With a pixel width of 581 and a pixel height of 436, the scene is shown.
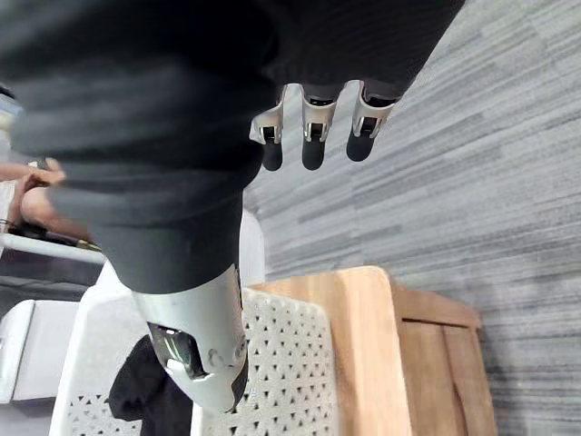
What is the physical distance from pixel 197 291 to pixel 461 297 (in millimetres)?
597

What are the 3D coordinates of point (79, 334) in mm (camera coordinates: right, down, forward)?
(-207, 109, 279)

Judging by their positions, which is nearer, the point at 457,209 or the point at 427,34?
the point at 427,34

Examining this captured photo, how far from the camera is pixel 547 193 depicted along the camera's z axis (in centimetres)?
48.2

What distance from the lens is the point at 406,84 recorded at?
9.3 cm

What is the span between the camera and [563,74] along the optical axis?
0.51 metres

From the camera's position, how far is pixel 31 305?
1.559ft

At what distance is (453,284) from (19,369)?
2.525 feet

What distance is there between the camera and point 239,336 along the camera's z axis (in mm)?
82

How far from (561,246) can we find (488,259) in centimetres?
10.4

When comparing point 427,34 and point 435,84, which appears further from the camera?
point 435,84

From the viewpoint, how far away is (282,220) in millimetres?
960

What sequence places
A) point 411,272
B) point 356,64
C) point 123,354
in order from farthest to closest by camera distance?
1. point 411,272
2. point 123,354
3. point 356,64

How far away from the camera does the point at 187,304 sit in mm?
66

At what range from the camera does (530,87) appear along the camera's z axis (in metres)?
0.55

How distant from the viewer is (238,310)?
0.08 metres

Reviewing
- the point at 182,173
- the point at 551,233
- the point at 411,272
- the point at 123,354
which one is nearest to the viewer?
the point at 182,173

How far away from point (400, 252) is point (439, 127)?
31.8 cm

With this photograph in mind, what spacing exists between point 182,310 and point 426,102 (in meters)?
0.82

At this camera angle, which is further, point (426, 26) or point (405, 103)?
point (405, 103)

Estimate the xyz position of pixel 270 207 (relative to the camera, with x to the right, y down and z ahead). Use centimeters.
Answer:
(-4.7, -7.8, 103.0)

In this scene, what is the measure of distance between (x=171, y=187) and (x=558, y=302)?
24.04 inches

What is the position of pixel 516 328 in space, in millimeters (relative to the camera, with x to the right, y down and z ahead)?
(392, 168, 456)
